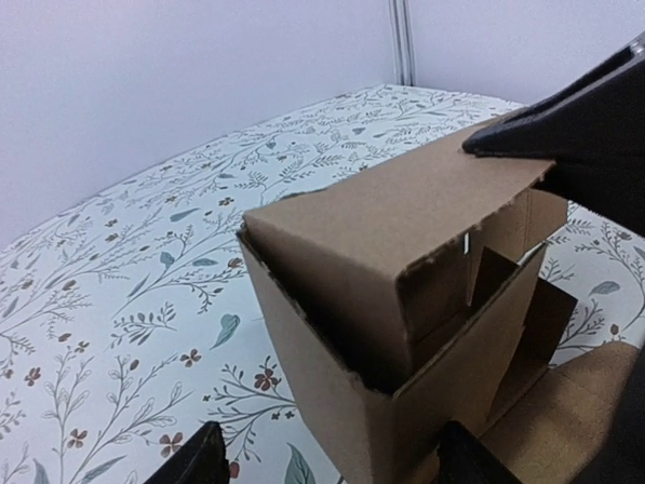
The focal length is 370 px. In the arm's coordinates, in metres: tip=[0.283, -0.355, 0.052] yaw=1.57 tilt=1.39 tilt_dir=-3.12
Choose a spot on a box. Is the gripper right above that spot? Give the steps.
Box: pixel (347, 259)
Going straight down, the gripper lands at: (331, 443)
Gap right in the image ≈ 0.010 m
Gap up in the image ≈ 0.006 m
Image right, in the arm's axes = (cos(yaw), sin(yaw)) = (cos(1.57), sin(1.57)) = (0.001, 1.000)
Image up, in the arm's axes = (-sin(yaw), cos(yaw)) = (-1.000, 0.001)
Move = gap right × image right + gap up × image up = 0.010 × (0.001, 1.000) + 0.006 × (-1.000, 0.001) = (-0.006, 0.010) m
Goal = tip + move = (0.283, -0.355) + (-0.006, 0.010) = (0.277, -0.345) m
Distance to move = √((-0.006)² + 0.010²) = 0.012 m
Lined up (within 0.02 m)? 0.012 < 0.02, so yes
